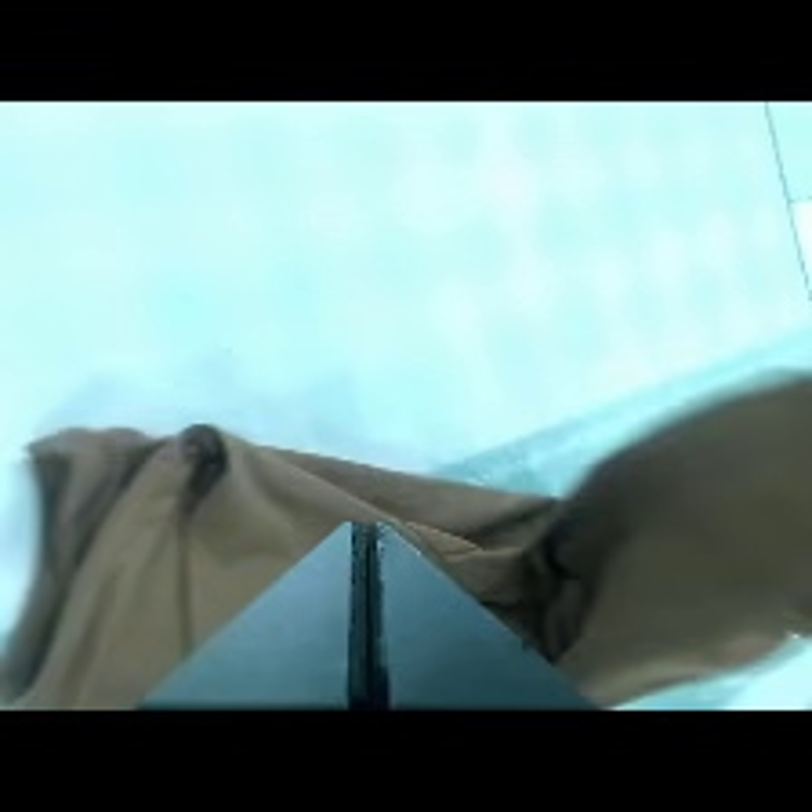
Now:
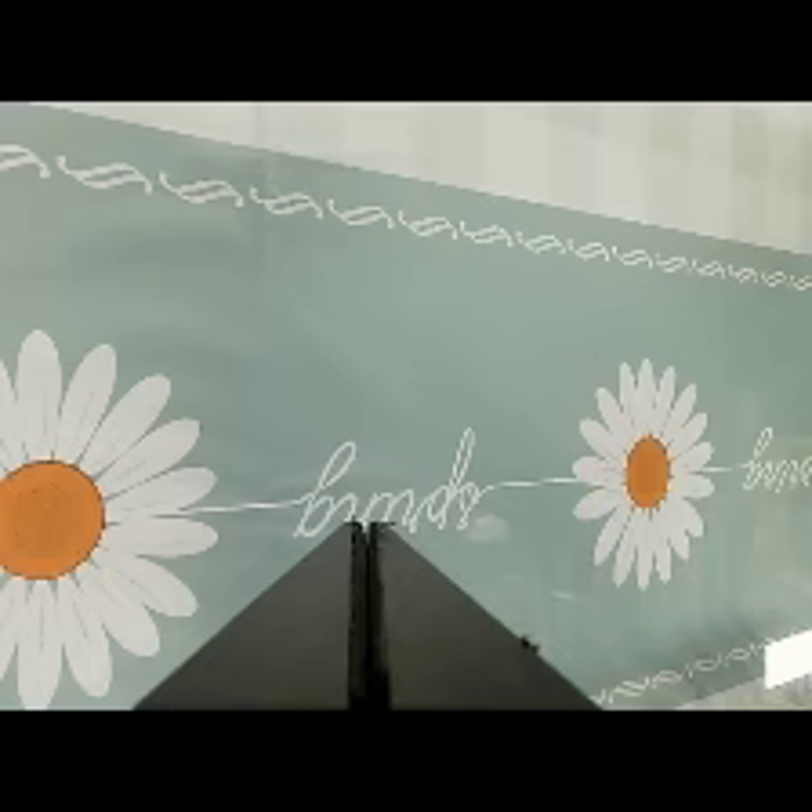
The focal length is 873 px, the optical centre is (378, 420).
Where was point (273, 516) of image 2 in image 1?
out of view
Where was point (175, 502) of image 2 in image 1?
out of view
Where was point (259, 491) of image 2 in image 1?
out of view
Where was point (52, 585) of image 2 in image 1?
out of view
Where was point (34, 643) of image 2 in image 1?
out of view
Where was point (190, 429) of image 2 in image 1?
out of view
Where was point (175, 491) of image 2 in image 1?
out of view
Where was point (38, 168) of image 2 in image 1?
out of view
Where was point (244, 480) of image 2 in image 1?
out of view
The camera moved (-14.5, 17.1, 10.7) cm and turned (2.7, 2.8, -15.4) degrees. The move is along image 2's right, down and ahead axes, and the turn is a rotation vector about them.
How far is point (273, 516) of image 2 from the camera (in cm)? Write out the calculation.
Match in image 1: out of view, so can't triangulate
Estimated depth ≈ 32.4 cm
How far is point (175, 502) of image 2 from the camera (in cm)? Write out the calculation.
Match in image 1: out of view, so can't triangulate
Estimated depth ≈ 30.0 cm
